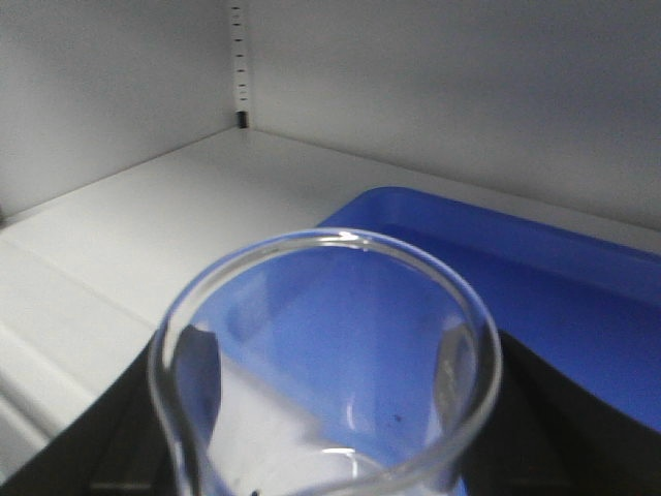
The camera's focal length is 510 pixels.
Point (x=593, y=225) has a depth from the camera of 19.5 inches.
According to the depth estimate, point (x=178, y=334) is 3.8 inches from the camera.
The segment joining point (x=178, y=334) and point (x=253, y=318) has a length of 1.0 inches.
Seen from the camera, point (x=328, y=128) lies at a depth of 26.2 inches.
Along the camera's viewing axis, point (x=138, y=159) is 25.0 inches out.
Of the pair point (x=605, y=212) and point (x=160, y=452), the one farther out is point (x=605, y=212).
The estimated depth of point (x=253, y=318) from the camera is 4.7 inches.
